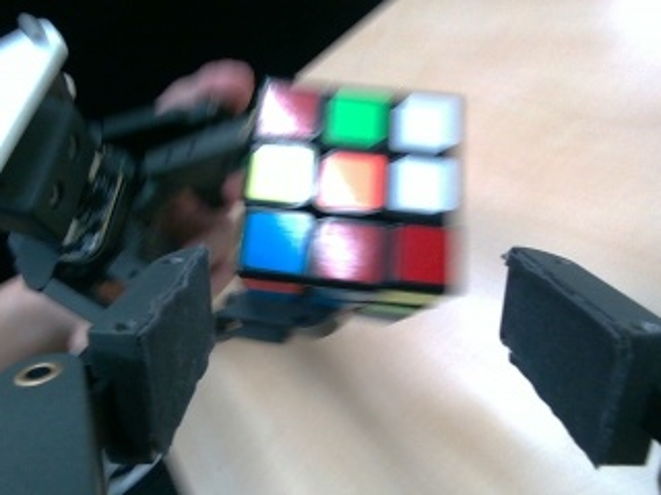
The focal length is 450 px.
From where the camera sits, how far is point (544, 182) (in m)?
0.266

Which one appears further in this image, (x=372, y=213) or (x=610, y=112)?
(x=610, y=112)

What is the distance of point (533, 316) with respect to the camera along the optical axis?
0.089 meters

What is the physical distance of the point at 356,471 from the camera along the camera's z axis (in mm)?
208

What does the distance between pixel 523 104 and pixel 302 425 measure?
0.258 metres

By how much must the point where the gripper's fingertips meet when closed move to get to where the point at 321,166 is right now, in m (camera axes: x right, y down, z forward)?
(-0.009, -0.032, 0.029)

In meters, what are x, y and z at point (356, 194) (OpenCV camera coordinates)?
(0.008, -0.016, 0.138)

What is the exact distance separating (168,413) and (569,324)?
0.069 metres

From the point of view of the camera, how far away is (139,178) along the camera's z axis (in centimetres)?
18.0

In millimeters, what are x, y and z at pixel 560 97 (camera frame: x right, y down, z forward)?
(155, -101, 303)

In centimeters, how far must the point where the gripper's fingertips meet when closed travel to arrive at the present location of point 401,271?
2.5

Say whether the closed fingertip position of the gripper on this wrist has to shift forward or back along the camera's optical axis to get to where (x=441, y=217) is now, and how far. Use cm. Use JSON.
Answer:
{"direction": "forward", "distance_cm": 2.5}

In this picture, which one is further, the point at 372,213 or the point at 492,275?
the point at 492,275

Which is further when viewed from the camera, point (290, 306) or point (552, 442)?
point (552, 442)

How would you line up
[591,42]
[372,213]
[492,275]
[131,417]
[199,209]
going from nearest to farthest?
[131,417], [372,213], [199,209], [492,275], [591,42]

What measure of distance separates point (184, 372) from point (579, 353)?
68 millimetres

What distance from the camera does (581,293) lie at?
77 mm

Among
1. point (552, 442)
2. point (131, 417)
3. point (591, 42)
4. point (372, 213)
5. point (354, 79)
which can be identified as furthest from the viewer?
point (354, 79)

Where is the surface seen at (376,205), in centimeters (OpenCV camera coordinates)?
(1.4, -1.3, 13.7)

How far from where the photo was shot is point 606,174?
0.251 meters

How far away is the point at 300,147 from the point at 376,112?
0.028 meters

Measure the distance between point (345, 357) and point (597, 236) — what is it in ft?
0.475

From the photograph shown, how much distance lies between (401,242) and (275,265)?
0.038 meters

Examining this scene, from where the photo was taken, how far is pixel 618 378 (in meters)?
0.067

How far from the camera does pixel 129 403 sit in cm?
6.6

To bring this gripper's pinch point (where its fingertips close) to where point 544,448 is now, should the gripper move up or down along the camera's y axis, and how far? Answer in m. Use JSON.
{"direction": "down", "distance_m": 0.075}

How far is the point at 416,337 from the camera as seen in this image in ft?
0.780
